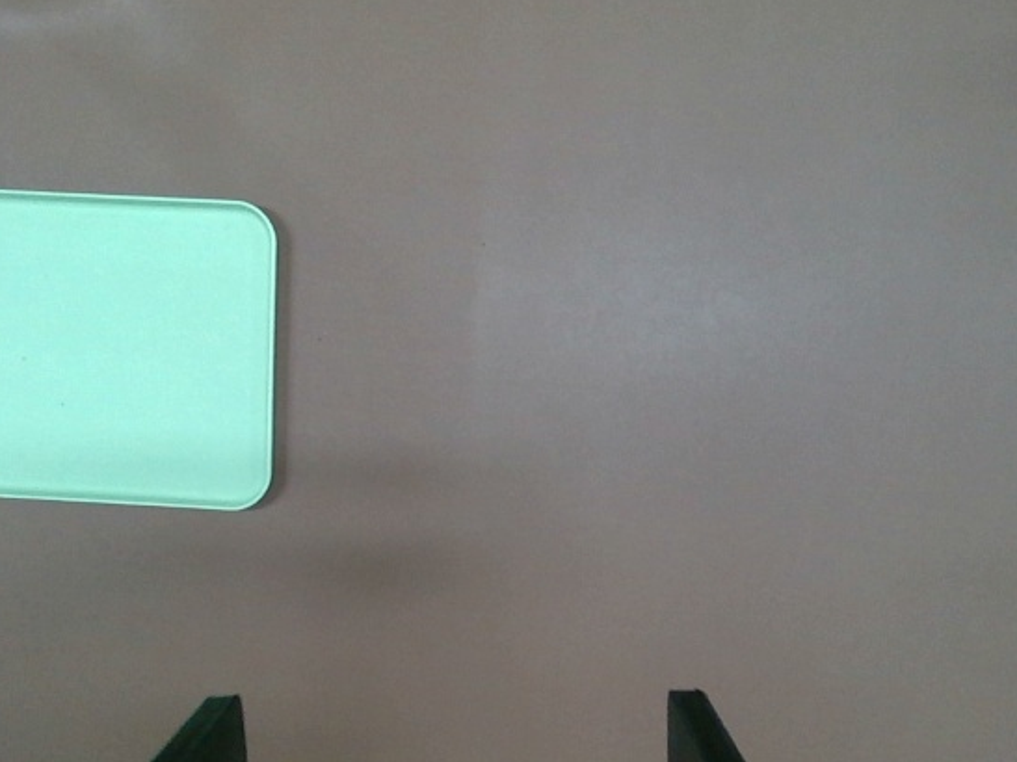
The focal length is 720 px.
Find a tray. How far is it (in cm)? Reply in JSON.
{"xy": [88, 331], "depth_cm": 62.6}
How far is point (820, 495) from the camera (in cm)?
62.9
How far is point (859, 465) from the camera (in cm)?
62.6
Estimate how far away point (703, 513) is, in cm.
63.4
